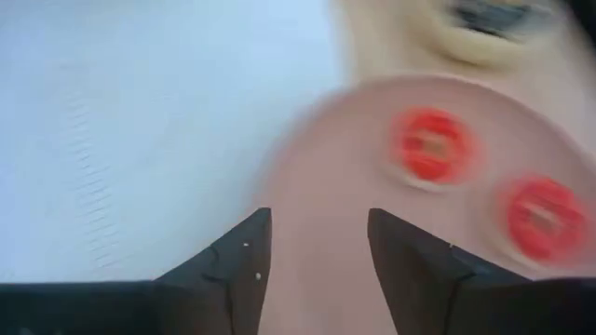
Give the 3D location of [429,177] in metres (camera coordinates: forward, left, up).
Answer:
(0.163, -0.072, -0.004)

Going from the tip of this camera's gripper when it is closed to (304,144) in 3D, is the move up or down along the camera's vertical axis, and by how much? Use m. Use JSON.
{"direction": "up", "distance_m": 0.034}

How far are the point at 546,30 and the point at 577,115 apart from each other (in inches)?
2.37

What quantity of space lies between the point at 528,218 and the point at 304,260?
0.418 feet

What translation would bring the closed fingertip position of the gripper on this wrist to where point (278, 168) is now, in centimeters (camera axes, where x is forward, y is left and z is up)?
(7.3, 2.1, 2.0)

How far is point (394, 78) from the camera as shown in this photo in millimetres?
202

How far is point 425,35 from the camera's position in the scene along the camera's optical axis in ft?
0.692

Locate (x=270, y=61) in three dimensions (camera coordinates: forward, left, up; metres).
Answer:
(0.202, 0.017, 0.073)

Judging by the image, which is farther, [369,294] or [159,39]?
[159,39]

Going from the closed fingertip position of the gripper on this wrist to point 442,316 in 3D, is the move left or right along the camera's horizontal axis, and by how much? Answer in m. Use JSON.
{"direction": "right", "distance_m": 0.021}

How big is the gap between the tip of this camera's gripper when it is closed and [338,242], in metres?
0.070

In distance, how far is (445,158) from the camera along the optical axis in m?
0.167

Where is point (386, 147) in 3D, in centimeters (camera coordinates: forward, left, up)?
(18.9, -5.7, 1.4)

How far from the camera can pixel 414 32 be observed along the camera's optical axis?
21.2cm

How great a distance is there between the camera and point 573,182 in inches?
7.30

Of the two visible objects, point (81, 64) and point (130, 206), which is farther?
point (81, 64)

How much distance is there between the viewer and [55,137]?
0.185 metres

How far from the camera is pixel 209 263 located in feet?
0.212

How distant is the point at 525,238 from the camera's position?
0.165 meters

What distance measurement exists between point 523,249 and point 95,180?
0.246 meters

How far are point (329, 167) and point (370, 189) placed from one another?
0.028 m

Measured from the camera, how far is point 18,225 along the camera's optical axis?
6.70 inches

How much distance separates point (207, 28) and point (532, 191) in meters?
0.227

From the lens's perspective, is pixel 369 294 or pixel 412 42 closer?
pixel 369 294

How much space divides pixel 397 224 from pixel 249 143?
117 millimetres
